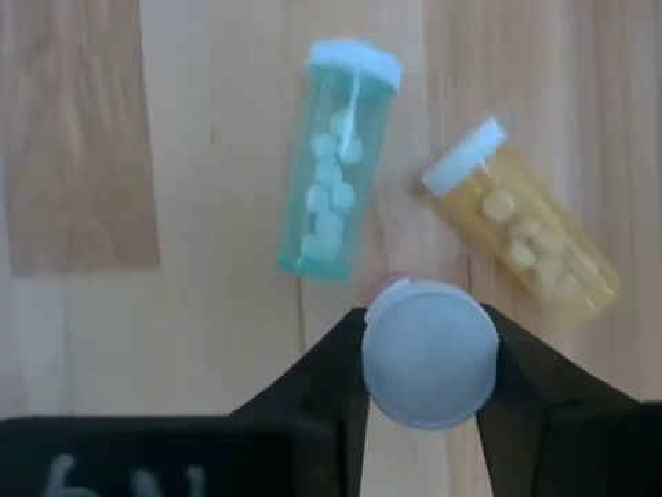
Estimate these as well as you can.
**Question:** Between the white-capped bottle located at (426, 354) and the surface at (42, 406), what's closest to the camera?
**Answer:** the white-capped bottle located at (426, 354)

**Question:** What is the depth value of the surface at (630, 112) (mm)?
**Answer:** ~137mm

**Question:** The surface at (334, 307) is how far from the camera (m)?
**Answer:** ~0.144m

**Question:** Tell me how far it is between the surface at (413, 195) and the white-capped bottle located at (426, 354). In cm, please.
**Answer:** ~7.1cm

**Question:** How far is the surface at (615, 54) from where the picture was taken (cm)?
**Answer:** ~13.6cm

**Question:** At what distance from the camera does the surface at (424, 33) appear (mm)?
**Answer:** ~139mm

